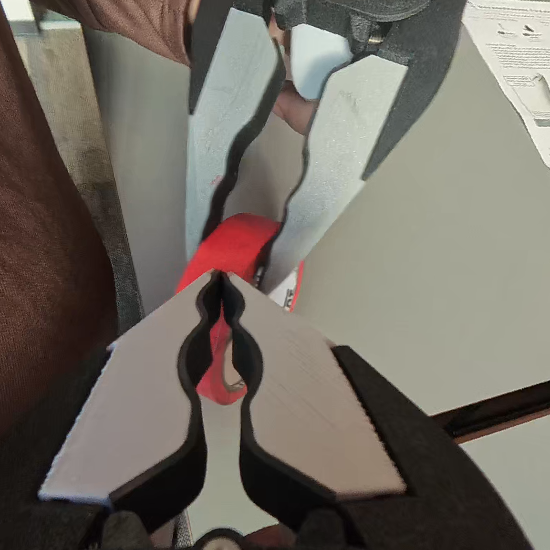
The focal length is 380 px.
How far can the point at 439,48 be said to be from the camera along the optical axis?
151 mm

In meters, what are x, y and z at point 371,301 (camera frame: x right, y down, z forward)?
(0.066, 0.022, 0.281)

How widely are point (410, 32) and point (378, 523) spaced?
15.5 cm

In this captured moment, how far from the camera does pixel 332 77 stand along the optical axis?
6.03 inches

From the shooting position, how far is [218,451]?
0.21 metres

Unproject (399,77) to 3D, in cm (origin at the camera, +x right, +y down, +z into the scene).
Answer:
(4.3, -6.8, 15.2)

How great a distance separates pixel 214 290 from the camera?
12.6cm

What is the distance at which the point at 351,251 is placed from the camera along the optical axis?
0.980ft

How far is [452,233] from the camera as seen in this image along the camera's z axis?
0.33m

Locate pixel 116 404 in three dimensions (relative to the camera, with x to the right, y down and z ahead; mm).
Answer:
(-33, 27, 74)

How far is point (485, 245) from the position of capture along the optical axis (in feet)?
1.10

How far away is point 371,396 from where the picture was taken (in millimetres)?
84

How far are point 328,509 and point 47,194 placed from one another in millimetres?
191

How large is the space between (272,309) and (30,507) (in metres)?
0.07

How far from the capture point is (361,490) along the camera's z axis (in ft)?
0.21
